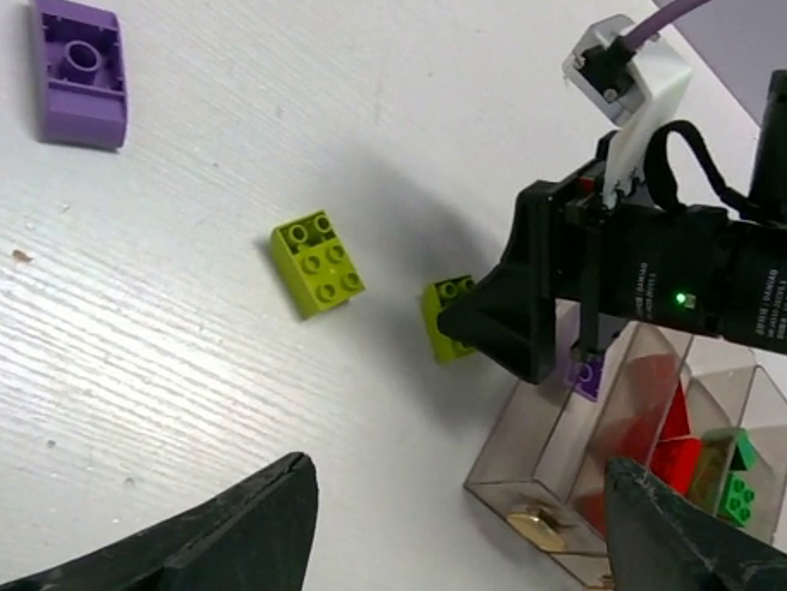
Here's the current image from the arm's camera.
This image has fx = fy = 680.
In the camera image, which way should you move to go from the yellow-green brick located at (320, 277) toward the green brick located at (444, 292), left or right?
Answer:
right
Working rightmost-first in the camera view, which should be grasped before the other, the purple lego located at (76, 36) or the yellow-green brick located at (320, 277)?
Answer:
the yellow-green brick
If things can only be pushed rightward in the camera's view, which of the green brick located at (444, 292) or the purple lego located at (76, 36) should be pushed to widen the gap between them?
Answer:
the green brick
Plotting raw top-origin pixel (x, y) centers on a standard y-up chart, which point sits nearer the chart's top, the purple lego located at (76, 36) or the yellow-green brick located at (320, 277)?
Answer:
the yellow-green brick
